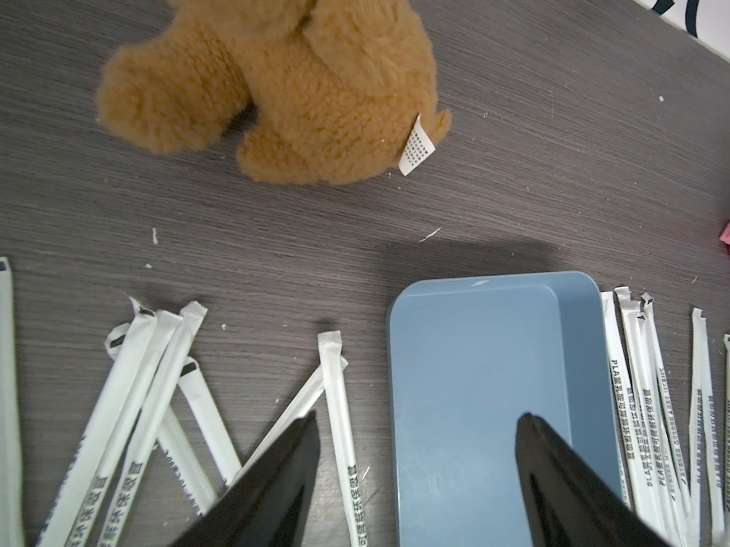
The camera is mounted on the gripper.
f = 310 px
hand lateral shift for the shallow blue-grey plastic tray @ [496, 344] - right 3 in
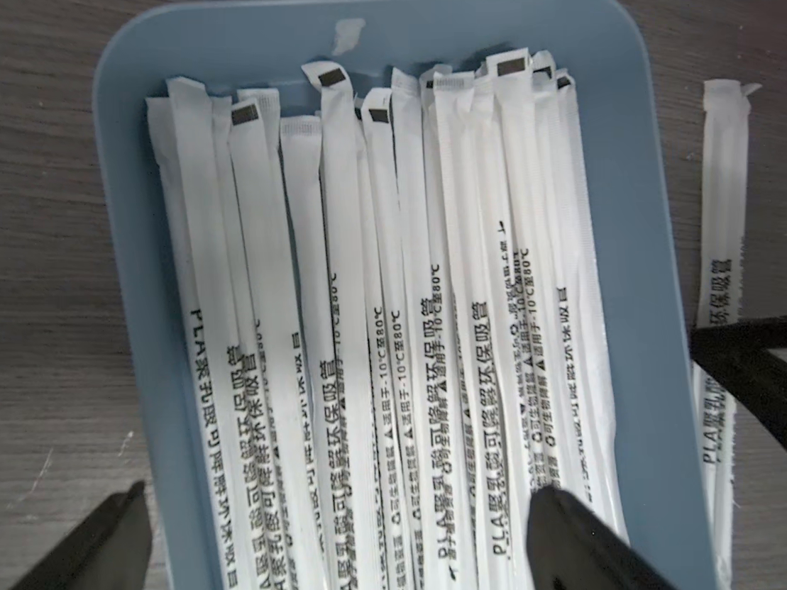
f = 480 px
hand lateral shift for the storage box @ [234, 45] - left 1 in
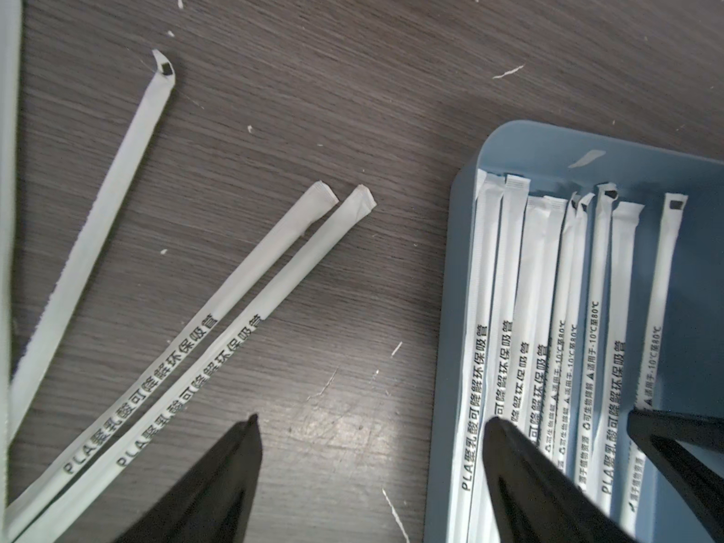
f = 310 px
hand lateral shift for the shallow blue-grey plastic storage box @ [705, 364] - right 8 in
